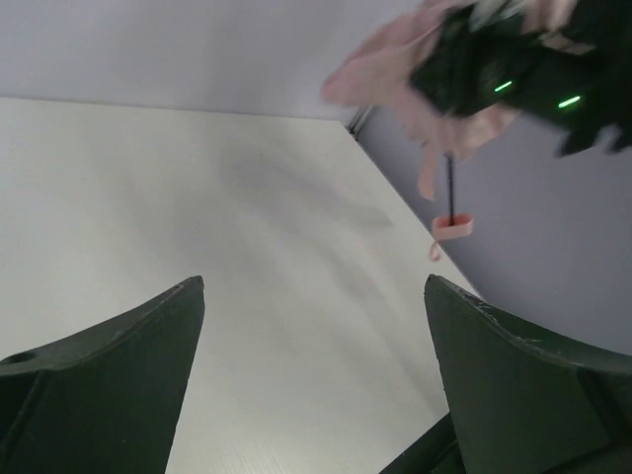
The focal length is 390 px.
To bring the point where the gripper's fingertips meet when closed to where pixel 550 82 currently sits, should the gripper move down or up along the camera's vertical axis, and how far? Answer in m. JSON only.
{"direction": "up", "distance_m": 0.136}

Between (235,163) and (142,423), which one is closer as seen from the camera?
(142,423)

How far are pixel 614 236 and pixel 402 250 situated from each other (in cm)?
38.5

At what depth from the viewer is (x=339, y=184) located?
0.82 m

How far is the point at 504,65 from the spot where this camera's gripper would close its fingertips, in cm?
28.1

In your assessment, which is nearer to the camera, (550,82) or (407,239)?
(550,82)

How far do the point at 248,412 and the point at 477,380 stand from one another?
0.39 meters

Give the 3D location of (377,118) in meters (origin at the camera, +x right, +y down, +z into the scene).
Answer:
(0.162, -0.336, 1.069)

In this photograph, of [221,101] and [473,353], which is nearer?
[473,353]

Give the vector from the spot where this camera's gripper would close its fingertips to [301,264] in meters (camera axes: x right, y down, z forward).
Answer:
(-0.027, 0.021, 0.473)

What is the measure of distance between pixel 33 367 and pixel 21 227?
0.48m

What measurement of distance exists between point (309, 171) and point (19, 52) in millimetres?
490

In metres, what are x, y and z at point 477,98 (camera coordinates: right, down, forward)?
(0.148, -0.133, 0.360)

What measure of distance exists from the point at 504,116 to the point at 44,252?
0.54m

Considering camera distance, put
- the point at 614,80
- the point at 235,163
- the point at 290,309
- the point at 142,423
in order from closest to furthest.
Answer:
the point at 142,423 < the point at 614,80 < the point at 290,309 < the point at 235,163

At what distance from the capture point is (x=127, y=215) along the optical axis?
52.4 centimetres

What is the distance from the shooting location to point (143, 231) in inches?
20.50

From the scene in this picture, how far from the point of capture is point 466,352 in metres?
0.11

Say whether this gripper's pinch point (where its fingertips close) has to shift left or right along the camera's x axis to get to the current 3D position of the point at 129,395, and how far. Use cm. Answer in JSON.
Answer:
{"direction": "left", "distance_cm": 4.3}

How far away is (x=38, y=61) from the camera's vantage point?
1.795ft

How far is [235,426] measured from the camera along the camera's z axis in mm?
423

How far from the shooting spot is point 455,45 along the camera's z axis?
338 millimetres

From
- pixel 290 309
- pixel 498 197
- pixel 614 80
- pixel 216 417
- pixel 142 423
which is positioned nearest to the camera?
pixel 142 423

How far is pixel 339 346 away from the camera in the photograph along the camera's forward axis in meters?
0.56

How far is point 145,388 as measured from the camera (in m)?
0.10

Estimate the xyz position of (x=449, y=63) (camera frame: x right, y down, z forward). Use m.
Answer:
(0.120, -0.162, 0.352)

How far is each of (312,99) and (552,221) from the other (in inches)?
23.14
